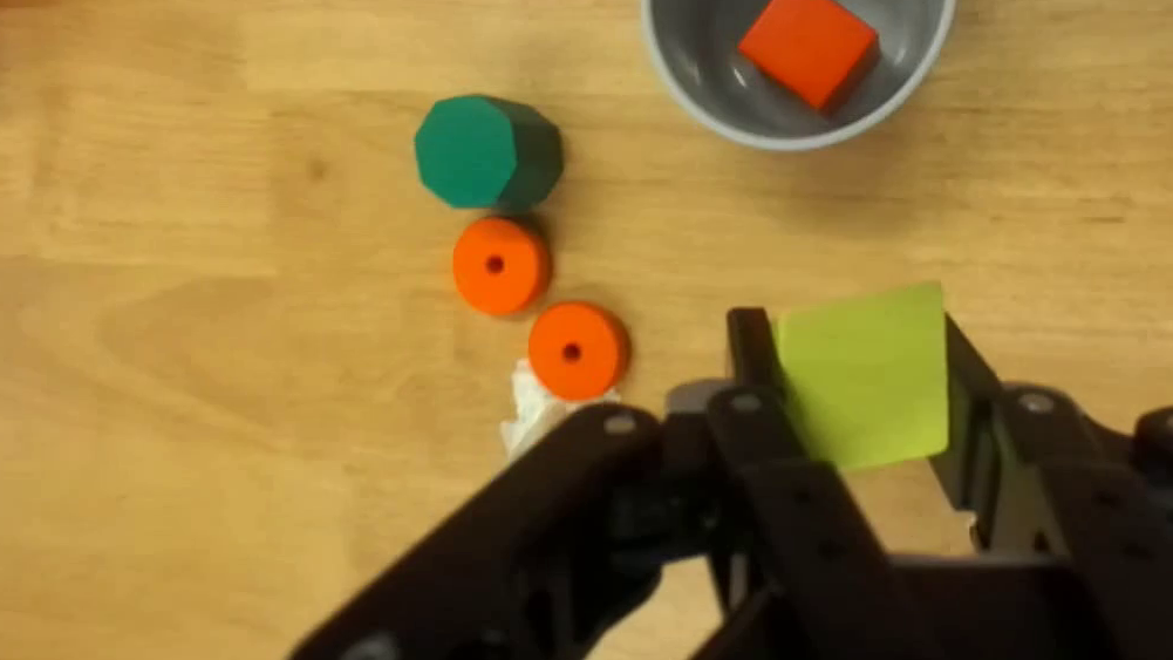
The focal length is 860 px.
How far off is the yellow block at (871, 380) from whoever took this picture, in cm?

About 14.1 cm from the camera.

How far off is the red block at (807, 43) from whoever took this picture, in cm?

About 25.6 cm from the camera.

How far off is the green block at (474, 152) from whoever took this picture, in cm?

About 28.4 cm from the camera.

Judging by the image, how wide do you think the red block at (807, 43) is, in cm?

Close to 3.6 cm.

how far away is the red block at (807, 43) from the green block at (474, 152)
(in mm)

I get 114 mm.

